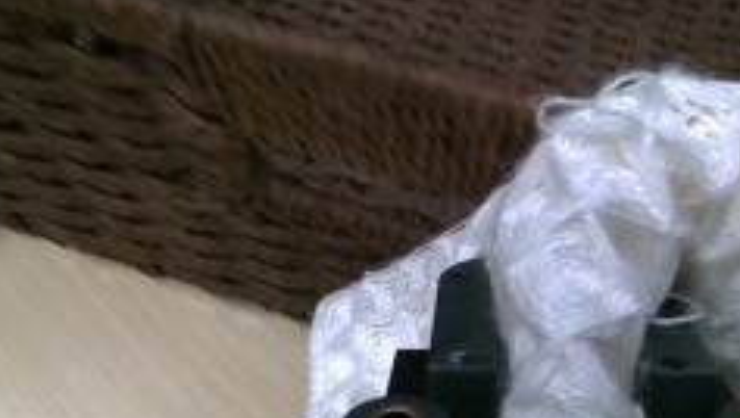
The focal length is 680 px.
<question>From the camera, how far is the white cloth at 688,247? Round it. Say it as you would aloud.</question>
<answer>eight centimetres</answer>
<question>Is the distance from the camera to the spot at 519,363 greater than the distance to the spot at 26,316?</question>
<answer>no</answer>
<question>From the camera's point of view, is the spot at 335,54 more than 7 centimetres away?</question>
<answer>yes</answer>
